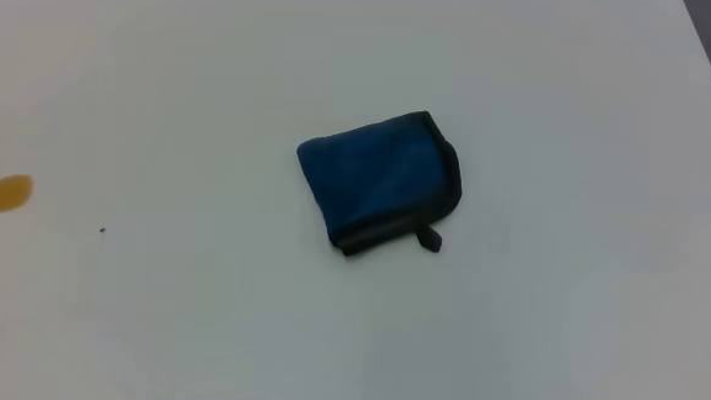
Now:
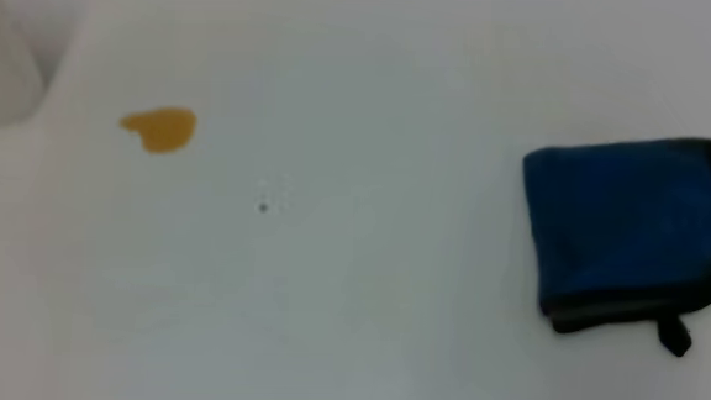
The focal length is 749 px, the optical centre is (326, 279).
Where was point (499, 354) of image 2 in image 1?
[309, 283]
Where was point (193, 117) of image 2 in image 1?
[30, 180]
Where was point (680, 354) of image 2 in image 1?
[437, 250]
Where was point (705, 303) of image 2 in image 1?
[445, 213]
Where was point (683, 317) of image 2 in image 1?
[432, 226]
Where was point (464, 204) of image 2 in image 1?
[261, 191]
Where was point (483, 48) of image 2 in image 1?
[251, 90]
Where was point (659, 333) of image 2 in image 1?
[419, 240]
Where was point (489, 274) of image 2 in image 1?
[290, 233]
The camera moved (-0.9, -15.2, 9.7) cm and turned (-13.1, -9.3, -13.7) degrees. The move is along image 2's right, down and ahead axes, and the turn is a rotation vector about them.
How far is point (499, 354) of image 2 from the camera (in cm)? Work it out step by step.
Match in image 1: (309, 283)
Lens distortion: small
Without the rotation = (309, 283) rotated by (13.1, 9.3, 13.7) degrees = (452, 120)
Parallax in y = 120 − 354 = -234 px
Pixels from centre = 120 − 279 = -159 px
Depth = (focal length × move down − pixels from centre × move ahead) / parallax = (749 × (-15.2) − (-159) × 9.7) / (-234) = (-11384.8 − (-1542.3)) / (-234) = -9842.5 / (-234) = 42.1 cm
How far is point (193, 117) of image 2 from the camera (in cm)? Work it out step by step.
Match in image 1: (30, 180)
Lens distortion: small
Without the rotation = (30, 180) rotated by (13.1, 9.3, 13.7) degrees = (200, -48)
Parallax in y = -48 − 117 = -165 px
Pixels from centre = -48 − 279 = -327 px
Depth = (focal length × move down − pixels from centre × move ahead) / parallax = (749 × (-15.2) − (-327) × 9.7) / (-165) = (-11384.8 − (-3171.9)) / (-165) = -8212.9 / (-165) = 49.8 cm
